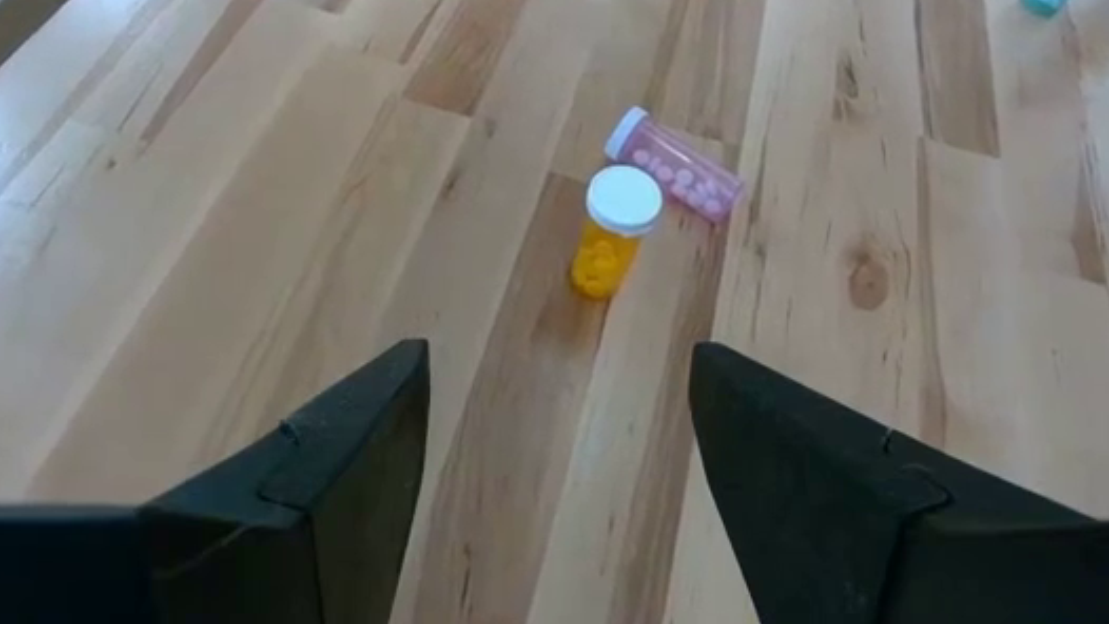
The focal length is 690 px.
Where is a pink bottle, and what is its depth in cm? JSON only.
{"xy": [696, 180], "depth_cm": 32.2}
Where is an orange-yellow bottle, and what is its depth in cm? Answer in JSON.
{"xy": [625, 190], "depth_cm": 24.9}
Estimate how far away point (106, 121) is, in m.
0.325
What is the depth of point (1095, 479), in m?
0.272
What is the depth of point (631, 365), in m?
0.282
